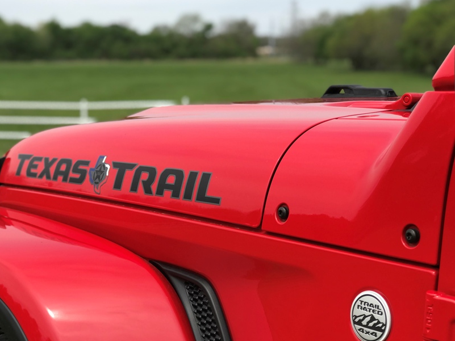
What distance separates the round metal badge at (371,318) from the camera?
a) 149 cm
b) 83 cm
a
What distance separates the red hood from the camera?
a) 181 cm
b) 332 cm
a
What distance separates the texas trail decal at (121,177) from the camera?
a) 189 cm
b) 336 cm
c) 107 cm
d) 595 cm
a
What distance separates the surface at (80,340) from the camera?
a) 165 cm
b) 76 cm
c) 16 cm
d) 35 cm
a
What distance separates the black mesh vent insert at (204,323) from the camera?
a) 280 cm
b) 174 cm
b
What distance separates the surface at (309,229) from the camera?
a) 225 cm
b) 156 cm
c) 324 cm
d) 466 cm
b
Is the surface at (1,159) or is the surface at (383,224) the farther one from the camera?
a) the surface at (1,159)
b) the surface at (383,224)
a
